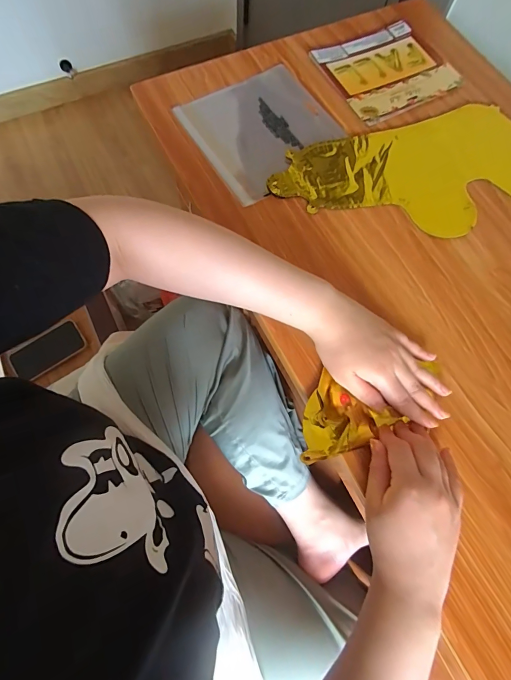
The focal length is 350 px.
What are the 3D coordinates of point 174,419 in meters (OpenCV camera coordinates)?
(-0.133, 0.129, 0.577)

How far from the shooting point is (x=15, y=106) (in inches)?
56.71

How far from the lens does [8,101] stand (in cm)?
141.2

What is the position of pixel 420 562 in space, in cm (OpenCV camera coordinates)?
(13.6, 18.3, 29.1)

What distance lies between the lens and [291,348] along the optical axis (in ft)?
1.421

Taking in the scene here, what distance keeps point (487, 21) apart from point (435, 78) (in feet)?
1.143

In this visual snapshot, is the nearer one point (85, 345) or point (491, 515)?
point (491, 515)

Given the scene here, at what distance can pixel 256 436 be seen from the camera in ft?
1.851

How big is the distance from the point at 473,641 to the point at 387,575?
0.122 m

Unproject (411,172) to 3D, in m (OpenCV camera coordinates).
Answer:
(0.217, -0.233, 0.491)

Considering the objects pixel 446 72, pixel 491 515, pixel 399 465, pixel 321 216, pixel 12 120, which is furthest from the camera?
pixel 12 120

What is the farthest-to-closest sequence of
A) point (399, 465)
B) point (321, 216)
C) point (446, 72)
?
1. point (446, 72)
2. point (321, 216)
3. point (399, 465)

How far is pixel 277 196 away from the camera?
470 mm

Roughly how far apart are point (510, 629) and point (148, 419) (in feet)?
1.622

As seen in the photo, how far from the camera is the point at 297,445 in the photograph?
602 mm

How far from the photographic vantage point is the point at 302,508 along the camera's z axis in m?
0.585

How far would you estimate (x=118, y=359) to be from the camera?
0.573 meters

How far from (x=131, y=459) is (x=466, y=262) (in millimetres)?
459

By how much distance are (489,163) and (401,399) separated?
1.256 ft

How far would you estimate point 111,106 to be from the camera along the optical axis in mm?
1416

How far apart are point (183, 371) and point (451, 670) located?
0.528m

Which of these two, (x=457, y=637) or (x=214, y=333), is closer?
(x=457, y=637)

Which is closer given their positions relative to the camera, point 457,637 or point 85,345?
point 457,637
